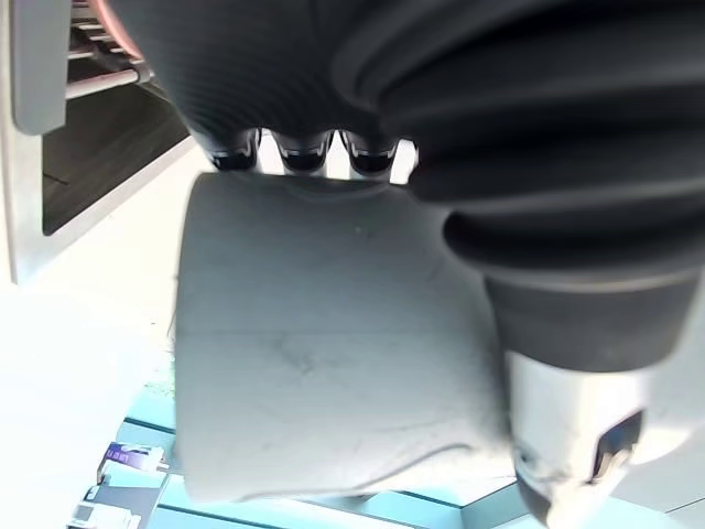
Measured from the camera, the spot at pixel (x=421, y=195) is 2.6 in away.
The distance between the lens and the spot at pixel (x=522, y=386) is 2.8 in.
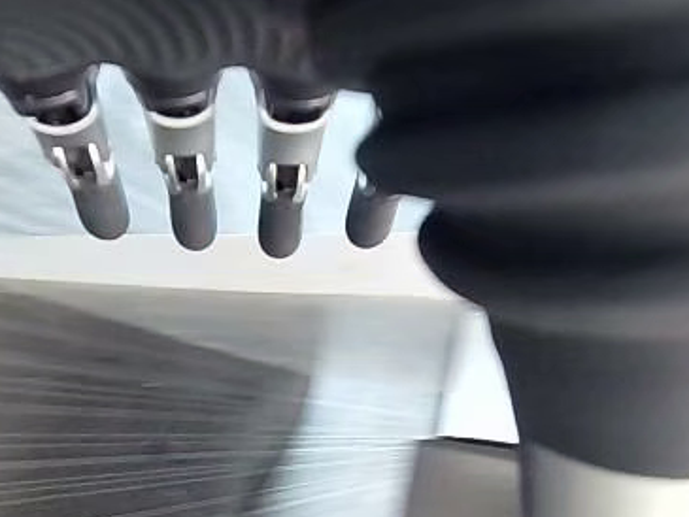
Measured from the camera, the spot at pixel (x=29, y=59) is 3.4 in away.
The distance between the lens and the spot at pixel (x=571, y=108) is 3.2 in.
